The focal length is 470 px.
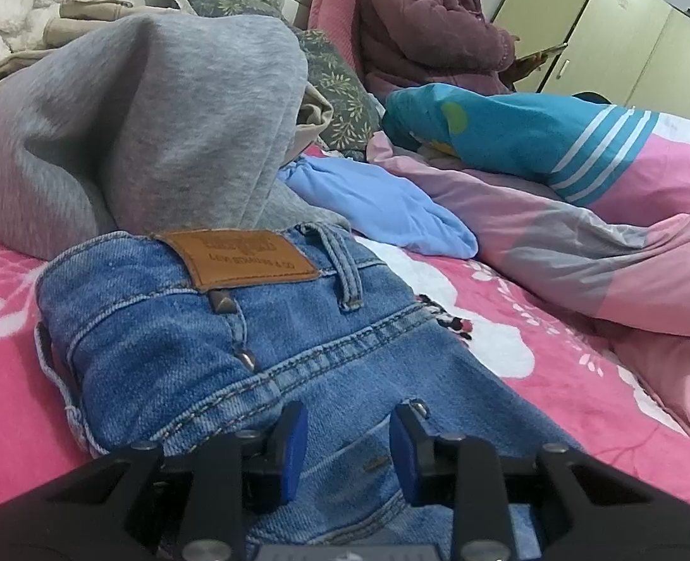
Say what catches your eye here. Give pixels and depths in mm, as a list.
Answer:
- grey sweatshirt [141,125]: 185 mm
- light blue garment [381,201]: 444 mm
- mauve padded jacket [425,18]: 820 mm

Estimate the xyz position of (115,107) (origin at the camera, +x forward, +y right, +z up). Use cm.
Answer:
(18.8, -10.4, 8.0)

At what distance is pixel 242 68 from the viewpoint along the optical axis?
0.189 m

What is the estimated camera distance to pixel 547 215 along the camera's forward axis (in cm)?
50.5

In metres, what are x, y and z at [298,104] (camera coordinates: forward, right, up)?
(0.208, -0.022, 0.082)

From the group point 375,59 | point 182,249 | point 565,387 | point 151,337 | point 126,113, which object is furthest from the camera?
point 375,59

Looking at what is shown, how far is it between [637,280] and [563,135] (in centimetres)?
20.3

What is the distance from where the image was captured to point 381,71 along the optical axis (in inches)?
36.38

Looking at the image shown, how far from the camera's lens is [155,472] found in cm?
8.0

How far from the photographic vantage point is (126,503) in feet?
0.218

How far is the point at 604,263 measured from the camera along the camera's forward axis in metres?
0.483

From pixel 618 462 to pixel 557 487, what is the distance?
0.301 m

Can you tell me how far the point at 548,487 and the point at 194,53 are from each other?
0.639 ft

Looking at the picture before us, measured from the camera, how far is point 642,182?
1.698ft

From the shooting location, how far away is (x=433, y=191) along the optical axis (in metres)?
0.579

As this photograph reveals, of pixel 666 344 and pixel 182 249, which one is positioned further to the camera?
pixel 666 344

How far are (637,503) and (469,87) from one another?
92.8 centimetres

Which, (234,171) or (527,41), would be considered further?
(527,41)
